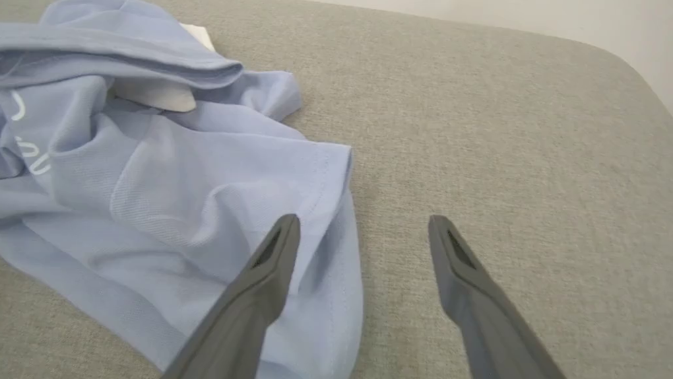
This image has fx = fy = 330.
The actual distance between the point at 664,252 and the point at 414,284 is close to 182 mm.
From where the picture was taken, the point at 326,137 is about 235 mm away.
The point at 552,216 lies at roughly 208 mm from the camera.
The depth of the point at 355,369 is 166 mm.
